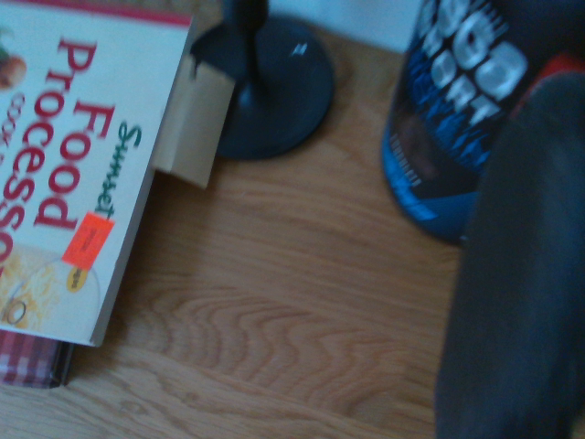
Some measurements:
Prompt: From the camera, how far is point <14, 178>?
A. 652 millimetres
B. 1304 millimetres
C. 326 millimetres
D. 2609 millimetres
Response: C.

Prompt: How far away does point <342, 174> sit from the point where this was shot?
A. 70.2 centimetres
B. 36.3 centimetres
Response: B.

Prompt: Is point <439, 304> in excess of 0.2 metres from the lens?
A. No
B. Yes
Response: B.

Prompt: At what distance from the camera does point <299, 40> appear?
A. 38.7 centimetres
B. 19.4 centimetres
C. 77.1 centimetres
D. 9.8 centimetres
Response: A.

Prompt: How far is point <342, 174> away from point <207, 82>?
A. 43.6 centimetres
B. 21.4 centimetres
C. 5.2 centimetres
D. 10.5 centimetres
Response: D.

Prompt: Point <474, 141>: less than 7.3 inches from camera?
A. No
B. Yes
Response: A.

